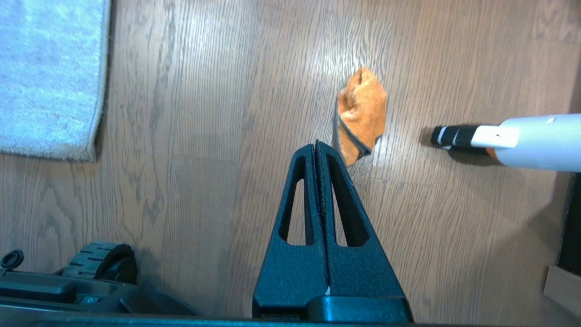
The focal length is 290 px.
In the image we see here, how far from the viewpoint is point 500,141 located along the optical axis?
0.418 metres

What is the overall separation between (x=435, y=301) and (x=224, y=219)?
0.437m

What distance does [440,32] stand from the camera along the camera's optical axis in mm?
538

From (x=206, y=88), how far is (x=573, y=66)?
2.263ft

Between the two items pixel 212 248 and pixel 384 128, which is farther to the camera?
pixel 212 248

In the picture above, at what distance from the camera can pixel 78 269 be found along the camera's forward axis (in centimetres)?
44.6

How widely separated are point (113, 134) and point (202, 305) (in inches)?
14.60

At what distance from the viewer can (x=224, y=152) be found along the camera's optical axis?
1.808 feet

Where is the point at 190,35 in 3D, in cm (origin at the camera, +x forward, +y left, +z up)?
(54.2, 18.4, 23.7)

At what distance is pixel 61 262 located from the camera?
56.8 centimetres

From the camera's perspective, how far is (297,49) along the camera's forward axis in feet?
1.770

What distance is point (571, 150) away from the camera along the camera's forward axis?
1.190 feet

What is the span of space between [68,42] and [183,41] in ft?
0.696

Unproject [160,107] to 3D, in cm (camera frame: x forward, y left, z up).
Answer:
(54.9, 24.4, 10.4)

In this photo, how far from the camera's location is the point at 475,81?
0.543 metres

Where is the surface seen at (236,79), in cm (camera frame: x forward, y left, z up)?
(54.4, 10.0, 15.6)

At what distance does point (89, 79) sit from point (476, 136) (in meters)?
0.669

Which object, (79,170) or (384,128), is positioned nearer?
(384,128)

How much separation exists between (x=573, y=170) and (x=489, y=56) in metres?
0.267

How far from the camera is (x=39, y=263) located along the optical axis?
0.570 m
